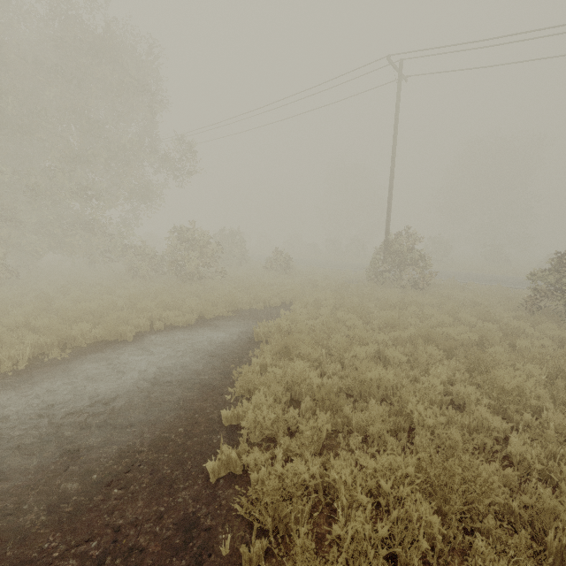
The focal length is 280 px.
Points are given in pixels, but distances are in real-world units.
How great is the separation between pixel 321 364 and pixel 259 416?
2841mm

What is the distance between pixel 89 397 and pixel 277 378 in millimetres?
3708

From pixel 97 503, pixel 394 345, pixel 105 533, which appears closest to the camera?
pixel 105 533

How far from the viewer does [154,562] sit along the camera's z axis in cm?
278

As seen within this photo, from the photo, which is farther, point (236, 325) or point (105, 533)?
point (236, 325)

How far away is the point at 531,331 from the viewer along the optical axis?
28.8ft

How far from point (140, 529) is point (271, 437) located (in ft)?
6.60

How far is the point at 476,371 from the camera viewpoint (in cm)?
600

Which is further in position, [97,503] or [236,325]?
[236,325]

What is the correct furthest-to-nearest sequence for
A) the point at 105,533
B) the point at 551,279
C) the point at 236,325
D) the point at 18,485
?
the point at 551,279, the point at 236,325, the point at 18,485, the point at 105,533

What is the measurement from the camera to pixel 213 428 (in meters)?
4.72

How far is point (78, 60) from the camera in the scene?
45.0 feet

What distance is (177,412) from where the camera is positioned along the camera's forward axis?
5.13 m

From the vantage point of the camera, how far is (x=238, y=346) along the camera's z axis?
8227mm

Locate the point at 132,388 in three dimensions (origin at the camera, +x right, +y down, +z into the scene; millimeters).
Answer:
(-3143, 2203, 5898)

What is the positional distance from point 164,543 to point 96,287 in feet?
40.0

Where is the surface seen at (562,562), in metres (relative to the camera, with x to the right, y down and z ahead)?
(2.75, 2.75, 2.79)

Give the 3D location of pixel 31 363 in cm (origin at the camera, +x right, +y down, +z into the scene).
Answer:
(-595, 191, 669)

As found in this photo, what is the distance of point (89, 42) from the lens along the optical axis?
45.8ft

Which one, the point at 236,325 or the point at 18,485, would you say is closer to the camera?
the point at 18,485
